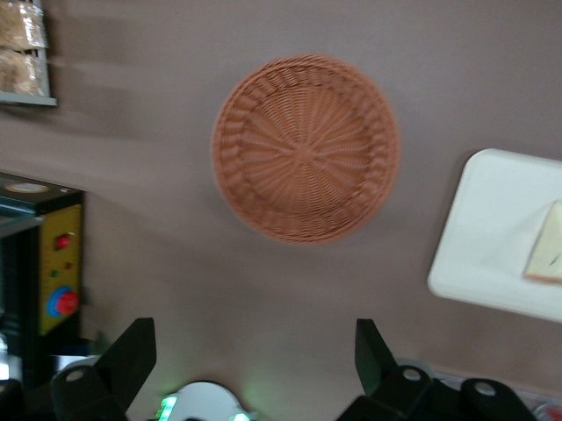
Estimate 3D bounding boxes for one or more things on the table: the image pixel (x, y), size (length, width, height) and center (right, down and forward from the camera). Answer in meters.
1. round wicker basket: [306, 148], [0.284, 0.284, 0.056], [0.037, -0.091, 0.558] m

